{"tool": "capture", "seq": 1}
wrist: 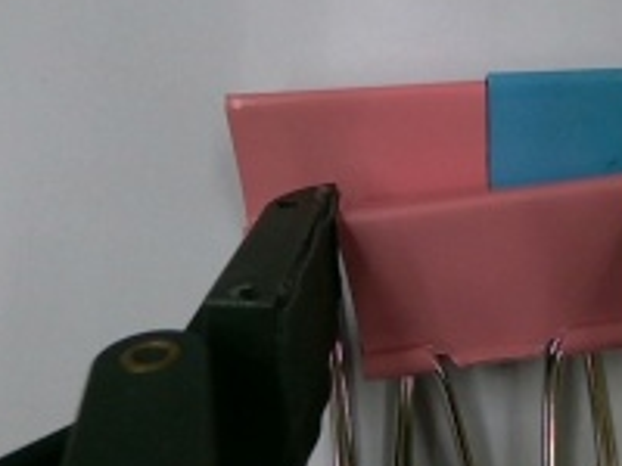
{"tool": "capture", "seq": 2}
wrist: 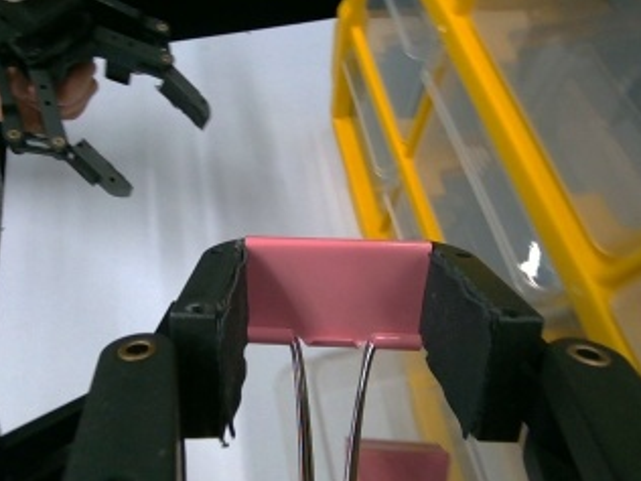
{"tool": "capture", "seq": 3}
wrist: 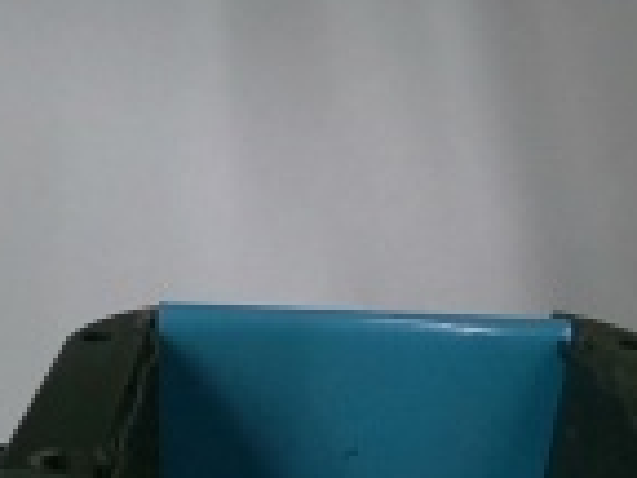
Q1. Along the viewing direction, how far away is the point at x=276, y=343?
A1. 91 millimeters

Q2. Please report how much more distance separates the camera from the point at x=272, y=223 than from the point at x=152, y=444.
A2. 93 millimeters

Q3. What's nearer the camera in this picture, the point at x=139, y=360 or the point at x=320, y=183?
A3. the point at x=139, y=360

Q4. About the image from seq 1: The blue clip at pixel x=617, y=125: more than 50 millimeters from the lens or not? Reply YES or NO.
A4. YES

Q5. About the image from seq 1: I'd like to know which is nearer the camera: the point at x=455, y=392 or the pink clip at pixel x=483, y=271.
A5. the pink clip at pixel x=483, y=271

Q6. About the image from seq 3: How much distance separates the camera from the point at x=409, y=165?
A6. 182 millimeters

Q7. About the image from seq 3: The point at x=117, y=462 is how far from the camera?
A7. 73 millimeters

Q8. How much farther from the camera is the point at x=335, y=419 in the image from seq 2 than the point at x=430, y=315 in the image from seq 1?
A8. 234 millimeters

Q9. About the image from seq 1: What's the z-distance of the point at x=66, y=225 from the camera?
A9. 128 millimeters

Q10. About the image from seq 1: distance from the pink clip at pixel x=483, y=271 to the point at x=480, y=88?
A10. 30 millimeters

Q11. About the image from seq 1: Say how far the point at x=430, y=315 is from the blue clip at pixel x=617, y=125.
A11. 43 millimeters

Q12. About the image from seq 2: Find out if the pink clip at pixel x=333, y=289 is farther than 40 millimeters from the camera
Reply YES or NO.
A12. YES

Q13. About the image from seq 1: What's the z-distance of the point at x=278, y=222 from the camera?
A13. 85 millimeters

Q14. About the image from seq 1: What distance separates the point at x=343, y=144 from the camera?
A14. 94 millimeters

